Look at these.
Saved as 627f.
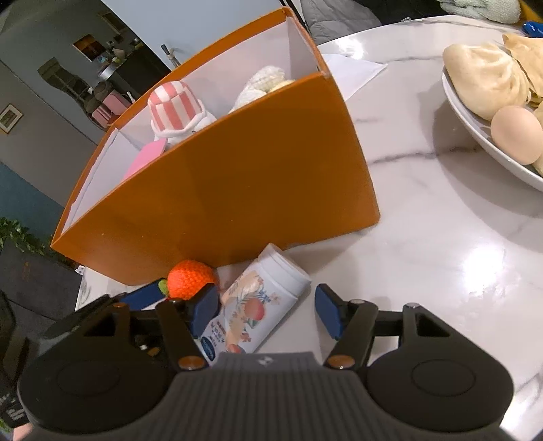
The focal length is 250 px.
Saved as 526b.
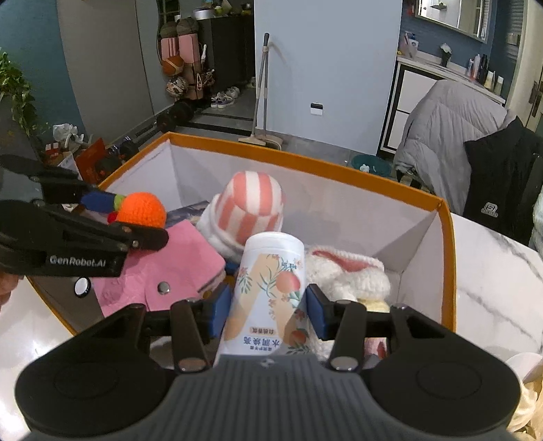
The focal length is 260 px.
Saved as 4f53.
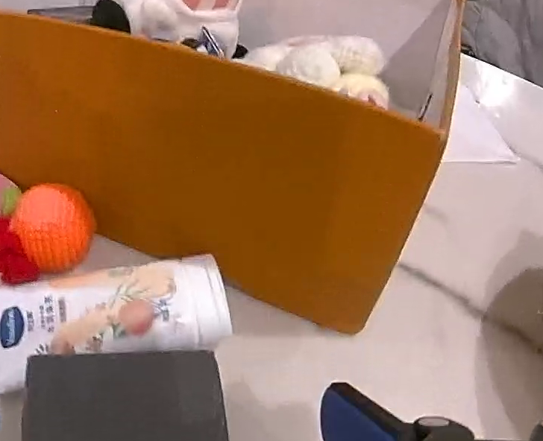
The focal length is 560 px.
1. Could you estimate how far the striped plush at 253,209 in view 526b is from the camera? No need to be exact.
~186 mm
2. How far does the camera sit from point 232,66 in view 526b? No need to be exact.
~2634 mm
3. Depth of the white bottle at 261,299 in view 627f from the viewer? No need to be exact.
~155 mm
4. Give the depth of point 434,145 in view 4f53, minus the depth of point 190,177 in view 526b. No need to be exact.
-113 mm
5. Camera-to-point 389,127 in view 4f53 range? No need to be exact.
~183 mm
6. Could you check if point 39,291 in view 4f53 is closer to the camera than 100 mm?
no
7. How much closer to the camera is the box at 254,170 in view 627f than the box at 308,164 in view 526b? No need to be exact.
103 mm
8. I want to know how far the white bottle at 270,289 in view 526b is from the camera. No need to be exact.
~117 mm
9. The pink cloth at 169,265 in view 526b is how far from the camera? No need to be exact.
~184 mm
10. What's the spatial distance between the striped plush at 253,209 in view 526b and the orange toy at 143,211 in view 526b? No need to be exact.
~84 mm
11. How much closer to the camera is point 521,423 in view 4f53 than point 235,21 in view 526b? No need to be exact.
2104 mm
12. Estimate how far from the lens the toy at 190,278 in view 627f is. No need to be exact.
~183 mm
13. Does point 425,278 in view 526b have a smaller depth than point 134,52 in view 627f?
yes
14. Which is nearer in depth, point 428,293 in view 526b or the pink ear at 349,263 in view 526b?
point 428,293 in view 526b
